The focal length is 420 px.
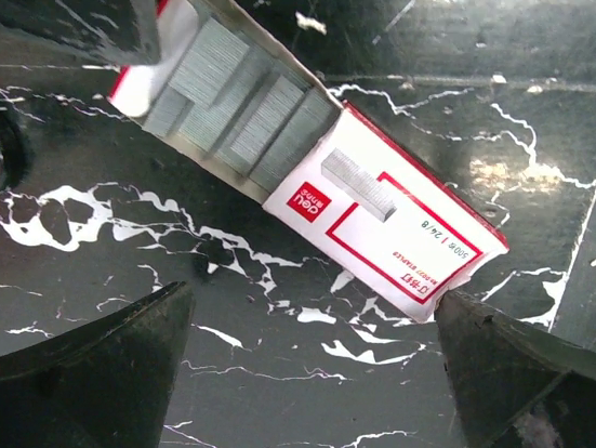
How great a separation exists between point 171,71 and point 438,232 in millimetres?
90

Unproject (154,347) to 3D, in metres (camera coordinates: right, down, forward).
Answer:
(-0.040, 0.034, 0.116)

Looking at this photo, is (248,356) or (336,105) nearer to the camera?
(336,105)

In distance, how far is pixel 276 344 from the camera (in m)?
0.167

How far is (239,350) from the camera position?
171mm

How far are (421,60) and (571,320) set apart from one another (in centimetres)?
12.4

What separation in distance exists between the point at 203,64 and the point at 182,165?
0.113 ft

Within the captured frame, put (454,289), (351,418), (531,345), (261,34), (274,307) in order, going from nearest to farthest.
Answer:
(531,345) < (261,34) < (454,289) < (274,307) < (351,418)

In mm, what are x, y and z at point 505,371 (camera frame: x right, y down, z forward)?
(46, 33, 90)

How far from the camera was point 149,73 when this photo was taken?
118 millimetres

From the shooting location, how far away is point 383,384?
171mm

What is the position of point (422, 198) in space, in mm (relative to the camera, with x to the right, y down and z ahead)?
(37, -7, 123)

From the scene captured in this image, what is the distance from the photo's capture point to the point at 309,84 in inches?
4.70

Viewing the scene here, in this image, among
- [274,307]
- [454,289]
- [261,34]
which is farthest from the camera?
[274,307]

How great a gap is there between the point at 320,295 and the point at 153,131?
0.079 metres

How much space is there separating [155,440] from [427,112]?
0.122m

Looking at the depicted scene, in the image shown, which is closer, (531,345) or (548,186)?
(531,345)

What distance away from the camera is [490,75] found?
0.117m

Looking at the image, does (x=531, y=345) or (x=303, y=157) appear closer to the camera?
(x=531, y=345)

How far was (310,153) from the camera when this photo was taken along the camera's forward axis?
121 mm

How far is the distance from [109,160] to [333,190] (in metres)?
0.075

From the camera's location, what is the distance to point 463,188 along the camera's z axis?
132 millimetres

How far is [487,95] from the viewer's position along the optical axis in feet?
0.391
